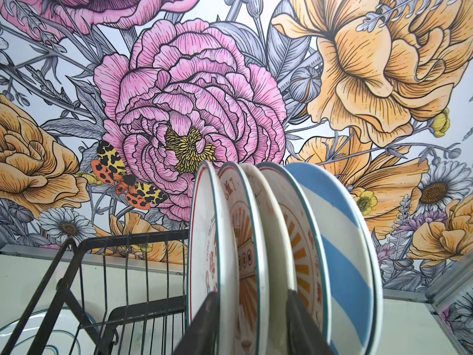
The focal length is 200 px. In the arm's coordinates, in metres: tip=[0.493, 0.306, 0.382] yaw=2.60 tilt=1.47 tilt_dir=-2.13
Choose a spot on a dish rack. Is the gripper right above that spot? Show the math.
Dish rack: pixel (155, 313)
Going straight down, the gripper lands at: (248, 303)
Offset right in the image ≈ -0.133 m
Offset up in the image ≈ 0.153 m, after correcting for the viewing angle (in raw pixels, the point is below the landing spot)
Image right, in the arm's axes = (cos(yaw), sin(yaw)) = (cos(2.60), sin(2.60)) = (-0.857, 0.516)
Image up, in the arm's axes = (-sin(yaw), cos(yaw)) = (-0.516, -0.857)
Move = offset right × image right + offset up × image up = -0.133 × (-0.857, 0.516) + 0.153 × (-0.516, -0.857) = (0.035, -0.200) m
Target = tip + move = (0.493, 0.306) + (0.035, -0.200) = (0.528, 0.106) m
Distance to move = √(0.035² + (-0.200)²) = 0.203 m
Lined up (within 0.02 m)? 0.203 ≥ 0.02, so no
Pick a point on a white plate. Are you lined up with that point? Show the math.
White plate: pixel (278, 242)
Going straight down, the gripper lands at: (248, 303)
Offset right in the image ≈ 0.014 m
Offset up in the image ≈ 0.028 m
Image right, in the arm's axes = (cos(yaw), sin(yaw)) = (cos(2.60), sin(2.60)) = (-0.857, 0.516)
Image up, in the arm's axes = (-sin(yaw), cos(yaw)) = (-0.516, -0.857)
Move = offset right × image right + offset up × image up = 0.014 × (-0.857, 0.516) + 0.028 × (-0.516, -0.857) = (-0.026, -0.017) m
Target = tip + move = (0.493, 0.306) + (-0.026, -0.017) = (0.467, 0.289) m
Distance to move = √((-0.026)² + (-0.017)²) = 0.031 m
Lined up (within 0.02 m)? 0.031 ≥ 0.02, so no
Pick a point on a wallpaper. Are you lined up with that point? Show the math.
Wallpaper: pixel (388, 91)
Going straight down, the gripper lands at: (248, 303)
Offset right in the image ≈ 0.217 m
Offset up in the image ≈ 0.301 m
Image right, in the arm's axes = (cos(yaw), sin(yaw)) = (cos(2.60), sin(2.60)) = (-0.857, 0.516)
Image up, in the arm's axes = (-sin(yaw), cos(yaw)) = (-0.516, -0.857)
Move = offset right × image right + offset up × image up = 0.217 × (-0.857, 0.516) + 0.301 × (-0.516, -0.857) = (-0.341, -0.146) m
Target = tip + move = (0.493, 0.306) + (-0.341, -0.146) = (0.152, 0.160) m
Distance to move = √((-0.341)² + (-0.146)²) = 0.371 m
Lined up (within 0.02 m)? 0.371 ≥ 0.02, so no
